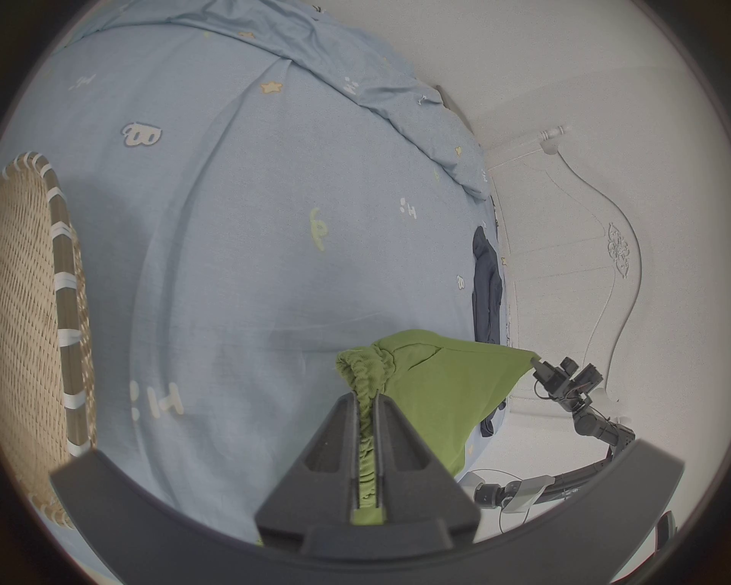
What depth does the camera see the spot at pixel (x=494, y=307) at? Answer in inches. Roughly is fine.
Estimated at 24 in.
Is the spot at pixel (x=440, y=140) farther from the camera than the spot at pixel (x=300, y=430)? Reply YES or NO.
YES
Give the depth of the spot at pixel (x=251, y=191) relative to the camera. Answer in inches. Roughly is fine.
7 in, roughly.
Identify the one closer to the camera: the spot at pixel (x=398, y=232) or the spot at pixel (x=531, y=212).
Pretty sure it's the spot at pixel (x=398, y=232).
